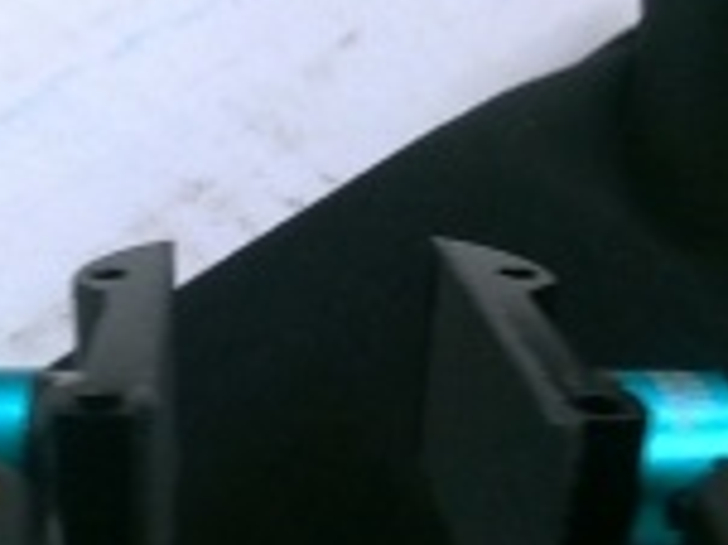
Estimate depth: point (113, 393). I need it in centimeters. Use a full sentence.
The camera is separated from point (113, 393) by 7.9 centimeters.

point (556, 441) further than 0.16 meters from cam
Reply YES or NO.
NO

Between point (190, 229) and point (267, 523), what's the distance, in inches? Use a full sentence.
The distance of point (190, 229) from point (267, 523) is about 2.4 inches.

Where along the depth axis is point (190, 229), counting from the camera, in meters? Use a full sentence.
Seen from the camera, point (190, 229) lies at a depth of 0.173 meters.

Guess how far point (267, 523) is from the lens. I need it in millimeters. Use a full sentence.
The range from the camera to point (267, 523) is 128 millimeters.

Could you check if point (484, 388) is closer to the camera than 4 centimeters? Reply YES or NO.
NO

